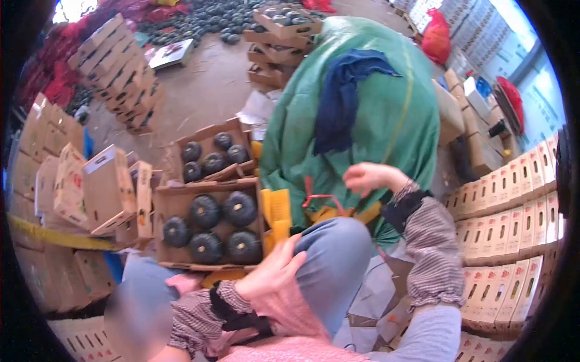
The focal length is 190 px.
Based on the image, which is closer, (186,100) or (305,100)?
(305,100)

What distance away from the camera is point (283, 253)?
0.307 meters

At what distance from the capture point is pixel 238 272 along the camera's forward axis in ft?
1.248

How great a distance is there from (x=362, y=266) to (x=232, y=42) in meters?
1.553

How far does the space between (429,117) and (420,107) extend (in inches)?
1.99

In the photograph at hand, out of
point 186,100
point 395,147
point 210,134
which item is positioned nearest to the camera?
point 395,147

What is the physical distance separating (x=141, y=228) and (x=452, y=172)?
66.53 inches

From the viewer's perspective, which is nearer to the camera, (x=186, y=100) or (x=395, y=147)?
(x=395, y=147)

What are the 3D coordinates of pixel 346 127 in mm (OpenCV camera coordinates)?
(192, -146, 576)

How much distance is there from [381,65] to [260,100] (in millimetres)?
608

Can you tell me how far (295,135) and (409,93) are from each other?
1.347 feet

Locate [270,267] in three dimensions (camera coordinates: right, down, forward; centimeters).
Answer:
(-3.0, 15.9, 28.0)

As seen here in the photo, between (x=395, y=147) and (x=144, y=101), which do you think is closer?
(x=395, y=147)

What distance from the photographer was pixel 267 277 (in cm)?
26.3

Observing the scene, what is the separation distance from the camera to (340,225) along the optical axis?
0.379m

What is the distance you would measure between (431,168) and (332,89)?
1.411 feet

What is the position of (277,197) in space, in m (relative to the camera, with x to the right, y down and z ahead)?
(-0.034, 0.083, 0.601)

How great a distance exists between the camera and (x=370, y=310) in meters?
0.630

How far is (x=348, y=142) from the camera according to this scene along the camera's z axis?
618mm

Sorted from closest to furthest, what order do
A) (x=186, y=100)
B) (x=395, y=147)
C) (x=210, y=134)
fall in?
1. (x=395, y=147)
2. (x=210, y=134)
3. (x=186, y=100)

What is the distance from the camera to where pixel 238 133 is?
0.738m

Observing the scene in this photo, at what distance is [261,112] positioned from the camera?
89.3cm

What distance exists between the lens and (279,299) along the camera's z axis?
366 millimetres
